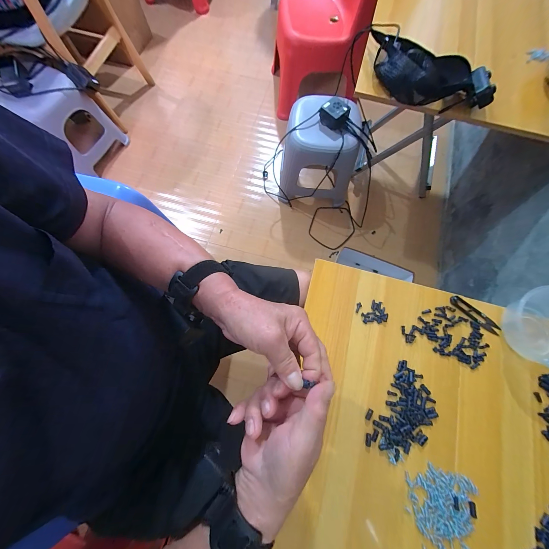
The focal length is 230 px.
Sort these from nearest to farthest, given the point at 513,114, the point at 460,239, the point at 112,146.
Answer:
the point at 513,114 → the point at 460,239 → the point at 112,146

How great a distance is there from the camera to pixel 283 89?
4.078ft

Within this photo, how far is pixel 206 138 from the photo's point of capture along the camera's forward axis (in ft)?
4.057

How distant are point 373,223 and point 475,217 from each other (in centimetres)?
35.6

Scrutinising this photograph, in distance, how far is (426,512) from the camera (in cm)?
34.9

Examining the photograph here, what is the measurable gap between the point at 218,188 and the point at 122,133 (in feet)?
1.968

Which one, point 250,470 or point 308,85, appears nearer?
point 250,470

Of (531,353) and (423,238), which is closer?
(531,353)

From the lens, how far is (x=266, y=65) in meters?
1.415

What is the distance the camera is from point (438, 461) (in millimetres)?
370

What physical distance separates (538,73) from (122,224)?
1083 millimetres

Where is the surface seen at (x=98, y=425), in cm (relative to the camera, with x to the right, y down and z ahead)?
(-19.3, 16.6, 25.3)

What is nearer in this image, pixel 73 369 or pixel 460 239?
pixel 73 369

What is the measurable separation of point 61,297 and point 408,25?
140.4 centimetres

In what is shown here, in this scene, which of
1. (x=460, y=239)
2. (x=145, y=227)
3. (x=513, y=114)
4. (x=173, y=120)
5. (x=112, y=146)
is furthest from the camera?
(x=173, y=120)

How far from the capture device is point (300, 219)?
106.5 centimetres

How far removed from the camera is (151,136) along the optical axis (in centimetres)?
127.8

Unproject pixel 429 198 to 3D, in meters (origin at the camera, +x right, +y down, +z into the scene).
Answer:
(0.736, -0.363, 1.097)

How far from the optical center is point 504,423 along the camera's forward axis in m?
0.383

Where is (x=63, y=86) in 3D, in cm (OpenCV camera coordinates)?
(-88.0, -78.6, 96.3)

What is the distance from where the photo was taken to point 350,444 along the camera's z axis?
0.378 meters

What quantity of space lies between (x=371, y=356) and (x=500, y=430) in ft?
0.746

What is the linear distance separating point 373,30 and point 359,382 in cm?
90.8
